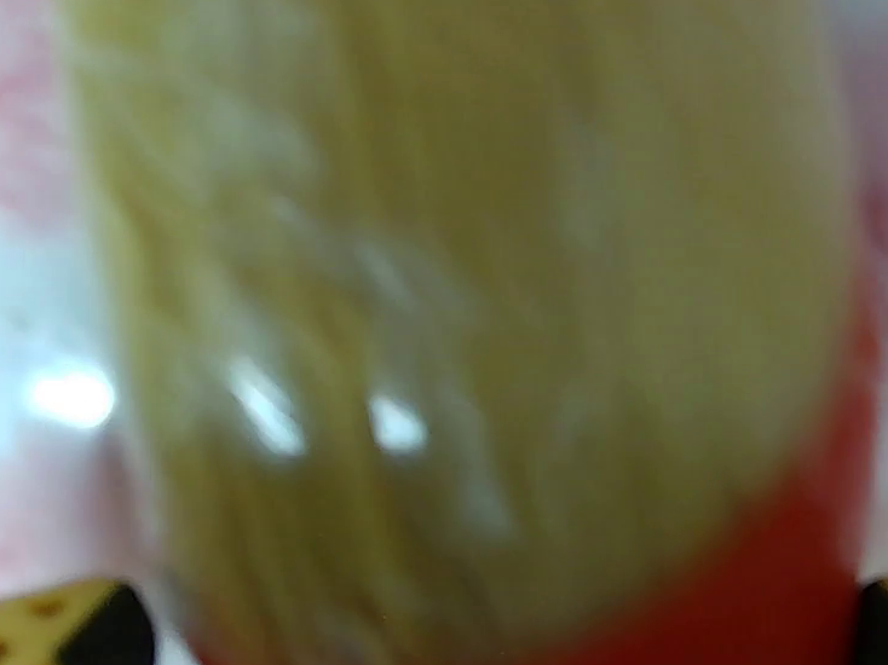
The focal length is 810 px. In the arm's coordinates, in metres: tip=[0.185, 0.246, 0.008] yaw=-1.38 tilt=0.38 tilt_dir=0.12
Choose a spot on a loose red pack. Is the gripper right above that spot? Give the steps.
Loose red pack: at (451, 152)
Where the gripper would land: (517, 654)
Gap right in the image ≈ -0.006 m
Gap up in the image ≈ 0.059 m
Image right, in the arm's axes = (cos(yaw), sin(yaw)) = (cos(-1.38), sin(-1.38)) = (0.190, -0.982)
Image up, in the arm's axes = (-sin(yaw), cos(yaw)) = (0.982, 0.190)
Move = gap right × image right + gap up × image up = -0.006 × (0.190, -0.982) + 0.059 × (0.982, 0.190) = (0.057, 0.017) m
New position = tip + move = (0.185, 0.246) + (0.057, 0.017) = (0.242, 0.263) m
Length of the move = √(0.057² + 0.017²) = 0.059 m
Lined up (within 0.02 m)? 0.059 ≥ 0.02, so no
